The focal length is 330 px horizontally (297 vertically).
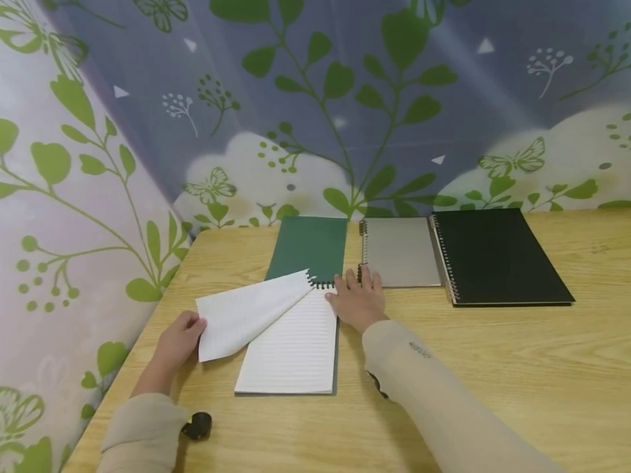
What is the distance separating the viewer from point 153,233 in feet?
2.155

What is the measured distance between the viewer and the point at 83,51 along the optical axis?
1.846 feet

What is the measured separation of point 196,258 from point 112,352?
0.857 feet

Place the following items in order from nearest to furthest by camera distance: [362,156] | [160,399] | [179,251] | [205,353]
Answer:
[160,399] < [205,353] < [362,156] < [179,251]

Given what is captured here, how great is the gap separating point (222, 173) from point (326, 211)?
0.240 m

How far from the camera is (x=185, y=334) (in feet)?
1.733

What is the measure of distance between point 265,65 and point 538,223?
0.605 metres

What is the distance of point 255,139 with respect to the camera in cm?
62.8

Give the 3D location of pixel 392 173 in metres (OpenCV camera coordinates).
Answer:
(0.152, -0.138, 0.643)

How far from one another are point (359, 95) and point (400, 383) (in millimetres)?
466

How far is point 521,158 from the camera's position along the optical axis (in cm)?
57.1

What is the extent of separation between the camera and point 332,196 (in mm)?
707

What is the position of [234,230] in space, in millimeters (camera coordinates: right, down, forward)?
(-193, -16, 807)

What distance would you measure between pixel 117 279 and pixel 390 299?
1.502 ft

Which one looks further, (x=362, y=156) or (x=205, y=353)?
(x=362, y=156)

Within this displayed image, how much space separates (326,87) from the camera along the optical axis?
0.536 metres

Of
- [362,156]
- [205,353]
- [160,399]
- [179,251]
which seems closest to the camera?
[160,399]

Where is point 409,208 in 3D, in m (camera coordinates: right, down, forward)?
(0.204, -0.067, 0.703)

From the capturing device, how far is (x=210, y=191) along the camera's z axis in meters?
0.747

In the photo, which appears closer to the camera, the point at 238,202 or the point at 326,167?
the point at 326,167

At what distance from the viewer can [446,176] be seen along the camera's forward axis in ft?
2.078

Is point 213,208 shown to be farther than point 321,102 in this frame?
Yes

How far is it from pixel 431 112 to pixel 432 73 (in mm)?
66
